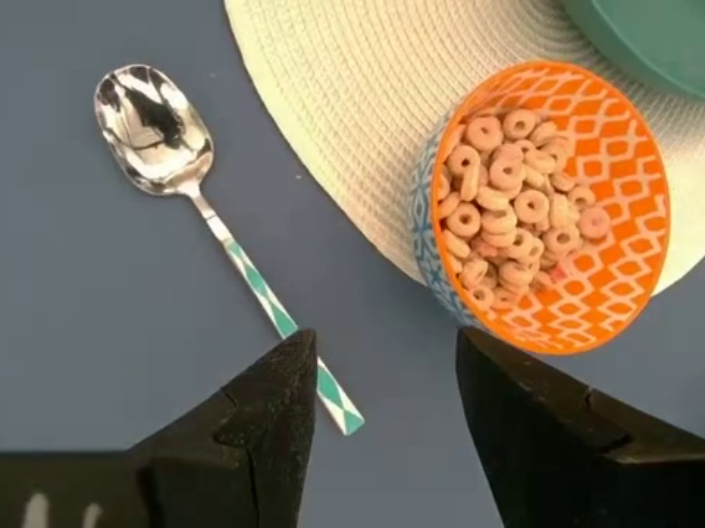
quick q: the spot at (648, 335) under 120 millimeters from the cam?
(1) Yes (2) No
2
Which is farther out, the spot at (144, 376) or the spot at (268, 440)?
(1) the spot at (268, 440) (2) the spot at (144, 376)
2
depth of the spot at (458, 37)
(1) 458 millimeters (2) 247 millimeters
2
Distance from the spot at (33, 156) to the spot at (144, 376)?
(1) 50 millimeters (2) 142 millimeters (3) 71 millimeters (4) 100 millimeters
4
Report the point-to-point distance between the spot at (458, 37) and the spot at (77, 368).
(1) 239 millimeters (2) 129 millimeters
1
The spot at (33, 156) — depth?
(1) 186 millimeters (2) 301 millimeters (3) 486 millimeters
1
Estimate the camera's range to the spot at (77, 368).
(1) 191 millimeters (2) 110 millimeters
1
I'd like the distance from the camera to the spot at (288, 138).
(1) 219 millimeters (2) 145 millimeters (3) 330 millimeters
1
